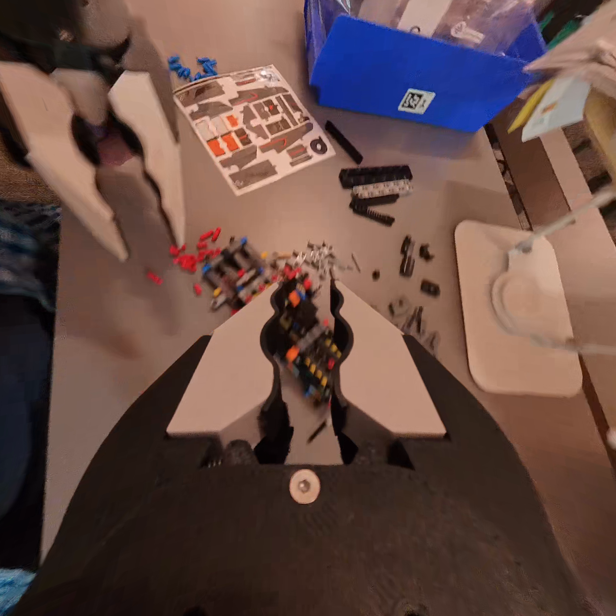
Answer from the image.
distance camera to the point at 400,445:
6.2 centimeters
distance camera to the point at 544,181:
42.3 centimeters
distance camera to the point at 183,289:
26.5 centimeters
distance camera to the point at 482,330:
32.2 centimeters
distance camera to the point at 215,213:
29.2 centimeters
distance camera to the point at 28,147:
13.4 centimeters
